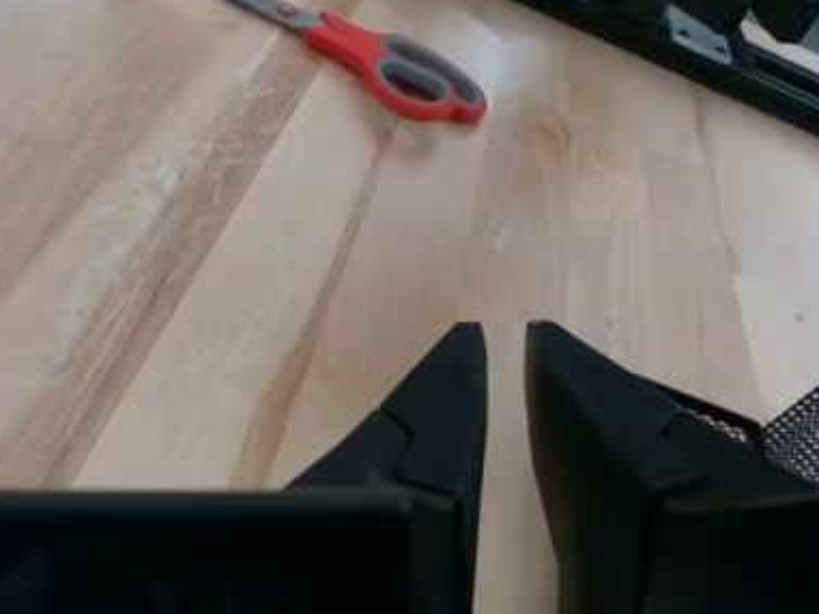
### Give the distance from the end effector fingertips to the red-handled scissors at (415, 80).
267 millimetres.

